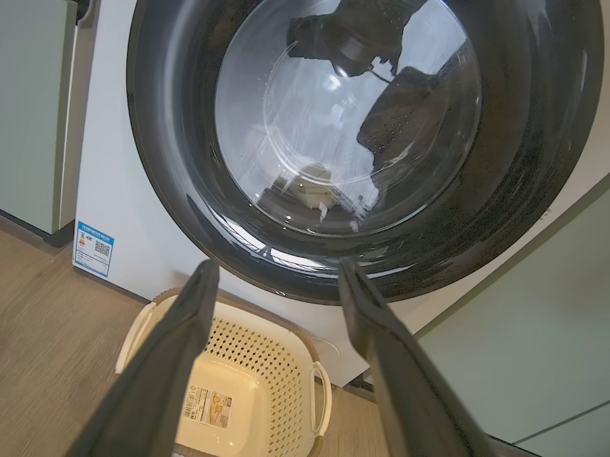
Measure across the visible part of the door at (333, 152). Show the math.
True size: about 47.6 cm
Edges: (138, 152), (581, 152)
Apparent size = 581 - 138 = 443 px
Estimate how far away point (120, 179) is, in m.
0.459
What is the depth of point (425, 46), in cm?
32.3
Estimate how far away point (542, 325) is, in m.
0.459
